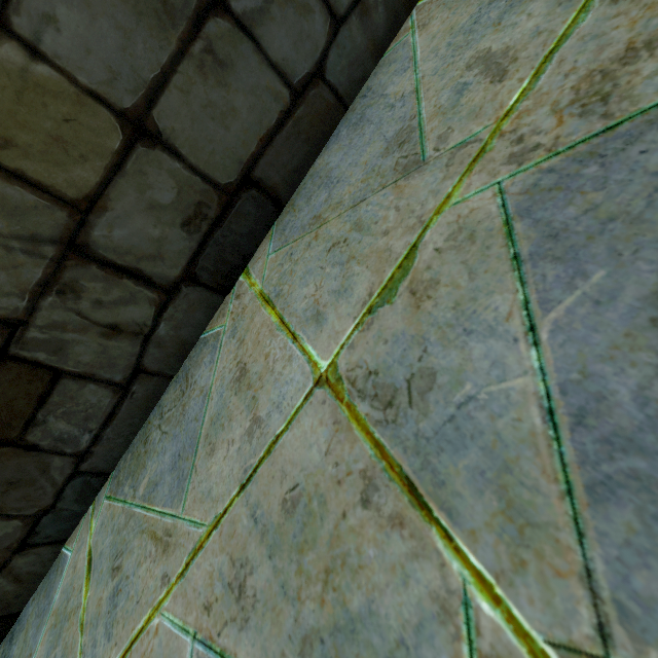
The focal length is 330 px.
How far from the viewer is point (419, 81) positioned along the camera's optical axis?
100 centimetres

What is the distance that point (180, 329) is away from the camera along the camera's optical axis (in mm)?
1302

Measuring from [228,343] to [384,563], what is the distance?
0.84m

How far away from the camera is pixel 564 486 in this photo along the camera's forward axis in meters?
0.42

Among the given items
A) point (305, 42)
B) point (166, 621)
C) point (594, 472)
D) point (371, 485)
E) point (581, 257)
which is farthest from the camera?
point (305, 42)

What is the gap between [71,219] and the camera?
99 centimetres

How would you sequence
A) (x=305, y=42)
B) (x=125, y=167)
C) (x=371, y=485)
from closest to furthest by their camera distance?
1. (x=371, y=485)
2. (x=125, y=167)
3. (x=305, y=42)

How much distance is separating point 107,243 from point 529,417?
1.23 m

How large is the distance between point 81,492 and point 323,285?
4.58 feet

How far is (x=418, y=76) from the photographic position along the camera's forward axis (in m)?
1.02

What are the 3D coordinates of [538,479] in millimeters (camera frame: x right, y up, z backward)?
(278, -200, -437)

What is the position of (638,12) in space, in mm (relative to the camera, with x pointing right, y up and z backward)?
(569, 580, -604)

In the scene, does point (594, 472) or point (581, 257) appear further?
point (581, 257)

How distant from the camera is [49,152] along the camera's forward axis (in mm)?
907

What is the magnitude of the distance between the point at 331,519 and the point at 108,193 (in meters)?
1.10

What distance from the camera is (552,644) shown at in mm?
371

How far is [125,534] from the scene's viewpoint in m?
1.13

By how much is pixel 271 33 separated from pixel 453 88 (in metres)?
0.61

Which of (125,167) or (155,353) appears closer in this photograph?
(125,167)

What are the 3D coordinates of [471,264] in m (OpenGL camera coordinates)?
(0.27, 0.12, -0.63)

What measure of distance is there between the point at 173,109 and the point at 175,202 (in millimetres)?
267

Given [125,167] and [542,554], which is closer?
[542,554]

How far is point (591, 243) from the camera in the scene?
51 cm
